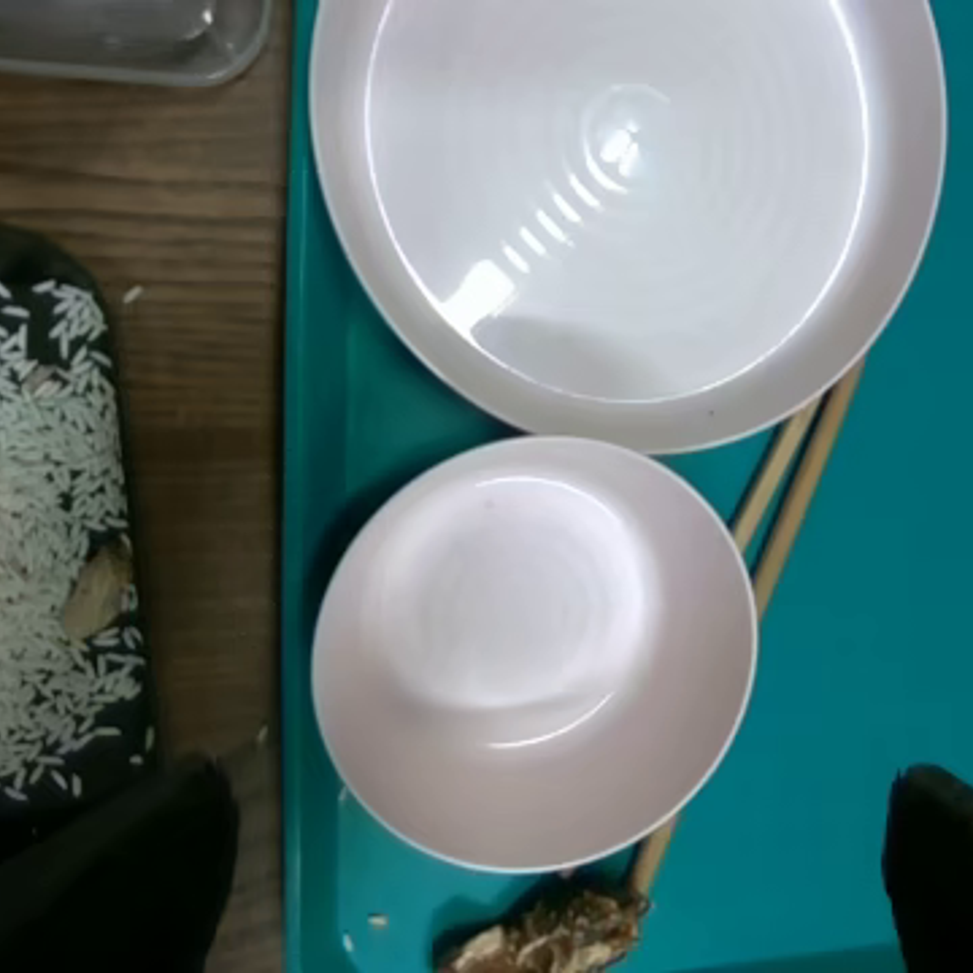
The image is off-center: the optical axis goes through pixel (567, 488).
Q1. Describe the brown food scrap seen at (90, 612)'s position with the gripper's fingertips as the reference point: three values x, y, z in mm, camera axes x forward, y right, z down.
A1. (148, -131, 1)

